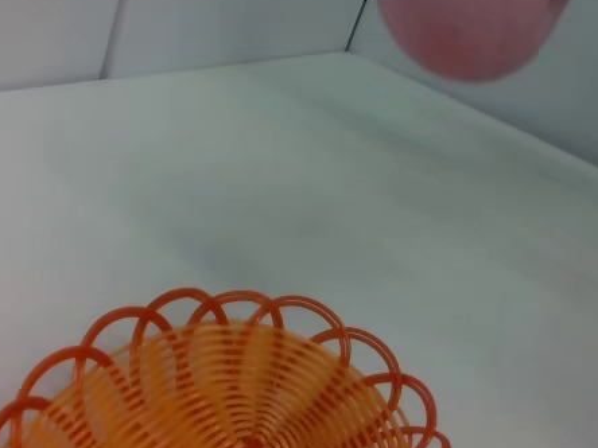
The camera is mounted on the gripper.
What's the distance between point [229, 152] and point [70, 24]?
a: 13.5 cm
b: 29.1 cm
a

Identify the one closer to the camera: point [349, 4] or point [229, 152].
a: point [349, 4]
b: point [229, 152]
b

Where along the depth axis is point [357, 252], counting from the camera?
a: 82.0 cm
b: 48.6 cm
b

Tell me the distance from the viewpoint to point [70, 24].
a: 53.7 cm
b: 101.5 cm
a

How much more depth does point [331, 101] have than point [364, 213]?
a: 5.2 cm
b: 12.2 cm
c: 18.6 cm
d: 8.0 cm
c

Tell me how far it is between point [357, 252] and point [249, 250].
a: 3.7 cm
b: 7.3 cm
b

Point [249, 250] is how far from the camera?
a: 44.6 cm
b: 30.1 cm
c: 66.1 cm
a

